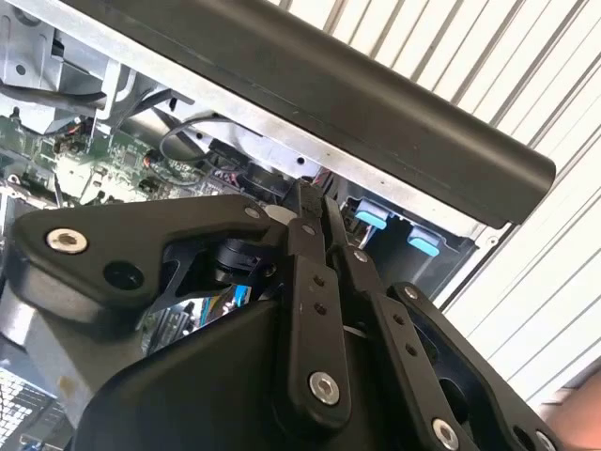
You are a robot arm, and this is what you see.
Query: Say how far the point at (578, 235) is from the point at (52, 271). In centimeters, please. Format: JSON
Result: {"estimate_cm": 42.0}
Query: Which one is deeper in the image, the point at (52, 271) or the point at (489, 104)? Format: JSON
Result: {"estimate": "point at (489, 104)"}
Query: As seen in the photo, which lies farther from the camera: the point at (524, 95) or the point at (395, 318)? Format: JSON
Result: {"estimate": "point at (524, 95)"}
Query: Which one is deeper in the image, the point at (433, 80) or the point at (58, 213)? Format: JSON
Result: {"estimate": "point at (433, 80)"}
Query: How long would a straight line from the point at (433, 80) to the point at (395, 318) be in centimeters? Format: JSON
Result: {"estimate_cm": 26.9}
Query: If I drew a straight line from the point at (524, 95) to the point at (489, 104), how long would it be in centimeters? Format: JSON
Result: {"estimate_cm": 2.7}
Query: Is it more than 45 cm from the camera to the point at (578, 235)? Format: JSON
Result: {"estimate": false}
